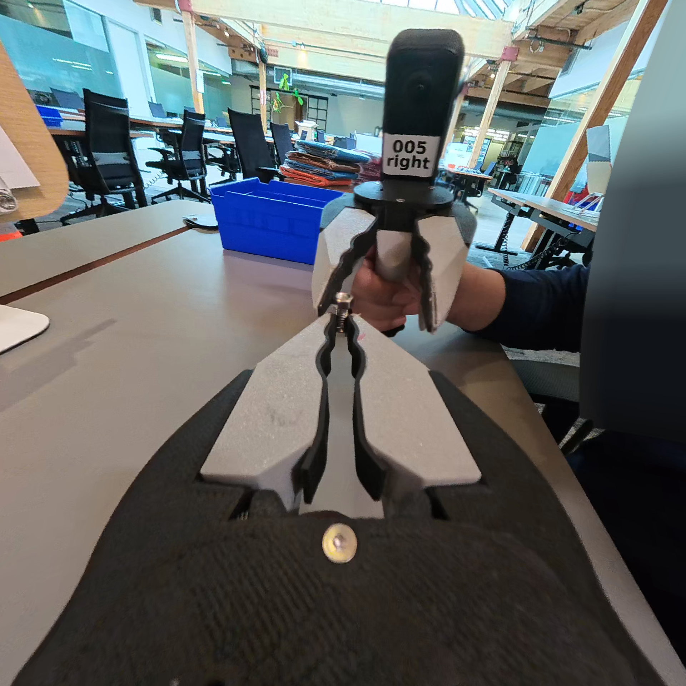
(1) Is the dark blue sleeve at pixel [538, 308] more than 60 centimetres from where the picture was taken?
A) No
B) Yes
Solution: A
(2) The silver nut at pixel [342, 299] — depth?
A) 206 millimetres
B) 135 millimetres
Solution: B
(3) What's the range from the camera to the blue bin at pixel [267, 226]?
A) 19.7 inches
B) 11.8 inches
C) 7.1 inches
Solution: A
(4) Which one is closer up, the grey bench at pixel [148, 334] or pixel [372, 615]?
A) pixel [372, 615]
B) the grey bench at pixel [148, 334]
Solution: A
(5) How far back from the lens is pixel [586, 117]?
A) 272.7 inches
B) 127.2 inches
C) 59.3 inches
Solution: B
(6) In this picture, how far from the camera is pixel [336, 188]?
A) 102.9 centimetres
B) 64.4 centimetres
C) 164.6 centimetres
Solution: C
